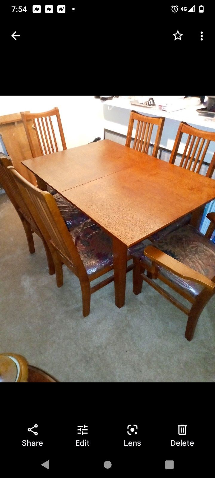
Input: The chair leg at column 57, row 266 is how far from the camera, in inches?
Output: That's 95.6 in.
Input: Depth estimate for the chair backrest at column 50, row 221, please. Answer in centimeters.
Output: Around 184.1 cm.
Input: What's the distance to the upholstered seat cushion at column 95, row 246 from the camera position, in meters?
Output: Around 2.222 m.
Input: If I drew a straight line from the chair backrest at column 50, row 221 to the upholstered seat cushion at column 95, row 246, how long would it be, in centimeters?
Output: Looks like 49.8 cm.
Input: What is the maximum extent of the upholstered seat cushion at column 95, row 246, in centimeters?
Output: 47.2 cm.
